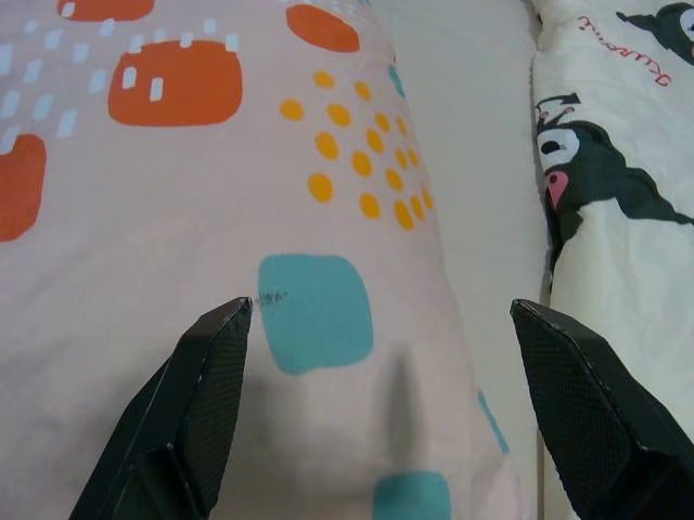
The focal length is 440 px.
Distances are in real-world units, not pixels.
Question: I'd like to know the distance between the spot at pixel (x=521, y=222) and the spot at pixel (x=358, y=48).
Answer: 22.3 cm

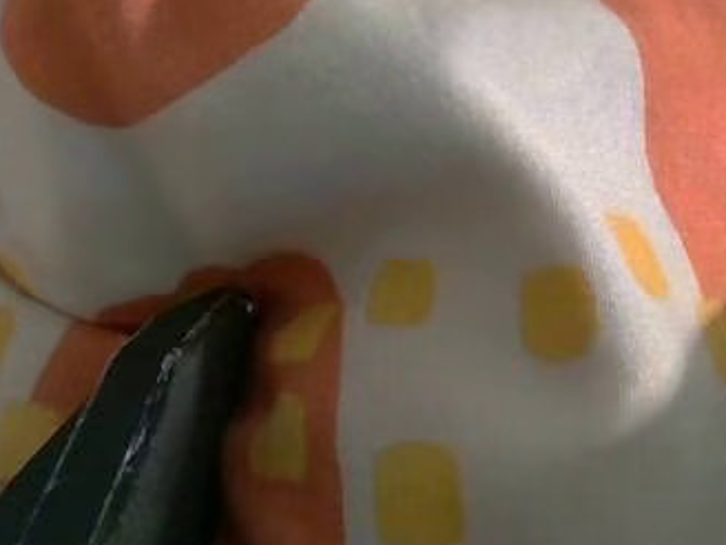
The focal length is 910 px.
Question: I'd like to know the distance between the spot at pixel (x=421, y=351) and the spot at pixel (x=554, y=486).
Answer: 1.8 cm

